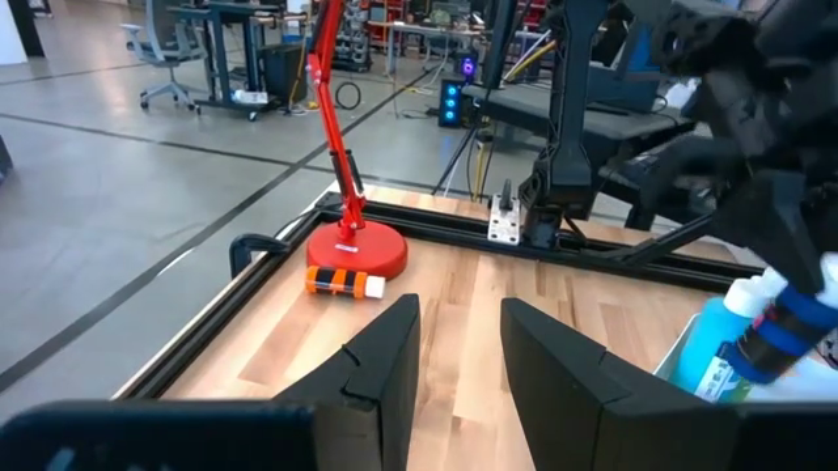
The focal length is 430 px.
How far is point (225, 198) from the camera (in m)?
2.531
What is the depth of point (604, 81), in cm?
103.6
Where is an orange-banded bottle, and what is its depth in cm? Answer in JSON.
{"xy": [359, 285], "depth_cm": 53.7}
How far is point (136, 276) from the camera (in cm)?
182.9
